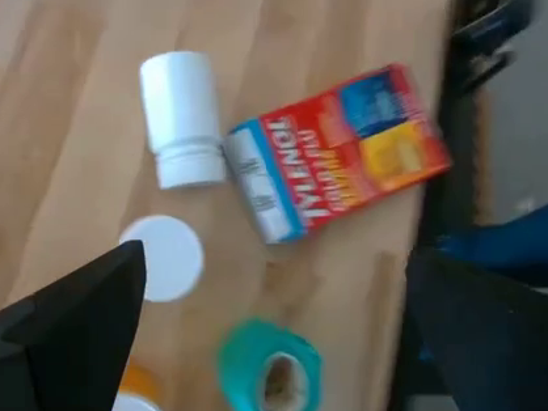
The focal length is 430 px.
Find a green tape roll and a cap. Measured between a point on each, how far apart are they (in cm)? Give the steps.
Green tape roll: pixel (269, 368), depth ≈ 19.4 cm
Cap: pixel (164, 258), depth ≈ 17.2 cm
Difference in the image plane ≈ 7.0 cm
Depth difference = 19.4 - 17.2 = 2.2 cm
Total distance = √(difference in the image plane² + depth difference²) = √(7.0² + 2.2²) = 7.3 cm
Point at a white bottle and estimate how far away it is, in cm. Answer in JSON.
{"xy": [181, 119], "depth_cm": 21.2}
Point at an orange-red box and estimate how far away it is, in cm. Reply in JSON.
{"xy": [340, 151], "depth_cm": 24.7}
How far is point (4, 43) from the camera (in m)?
0.231
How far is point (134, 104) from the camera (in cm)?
24.3
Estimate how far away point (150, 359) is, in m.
0.230
